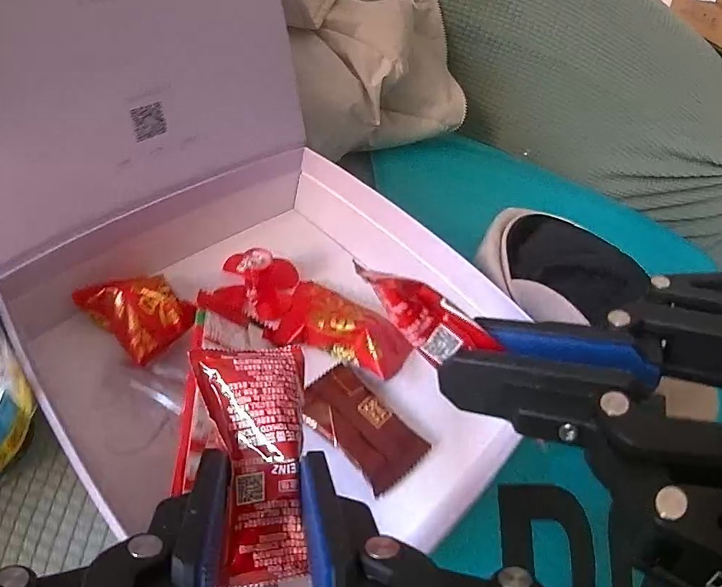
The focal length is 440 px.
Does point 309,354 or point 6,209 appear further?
point 309,354

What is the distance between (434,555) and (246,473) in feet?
0.45

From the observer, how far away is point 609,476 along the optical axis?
7.5 cm

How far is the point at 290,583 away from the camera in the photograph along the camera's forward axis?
0.537 ft

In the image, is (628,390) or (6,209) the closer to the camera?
(628,390)

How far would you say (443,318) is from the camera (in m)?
0.11

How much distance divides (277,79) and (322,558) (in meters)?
0.27

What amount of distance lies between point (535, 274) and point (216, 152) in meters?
0.22

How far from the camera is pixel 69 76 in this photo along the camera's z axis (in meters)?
0.16

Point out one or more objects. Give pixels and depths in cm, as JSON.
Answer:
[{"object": "red sachet", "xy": [257, 443], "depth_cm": 11.6}]

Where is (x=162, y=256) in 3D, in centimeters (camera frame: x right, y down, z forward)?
(-12.1, -2.5, 25.3)

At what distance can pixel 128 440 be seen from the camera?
7.20 inches

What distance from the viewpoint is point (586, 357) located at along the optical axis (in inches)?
4.09

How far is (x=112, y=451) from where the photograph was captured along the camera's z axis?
0.18 m

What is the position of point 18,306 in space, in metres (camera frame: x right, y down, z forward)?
(-0.176, 0.002, 0.179)

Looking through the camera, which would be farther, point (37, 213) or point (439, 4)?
point (439, 4)

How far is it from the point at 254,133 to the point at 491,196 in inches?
10.49

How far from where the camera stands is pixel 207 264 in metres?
0.27
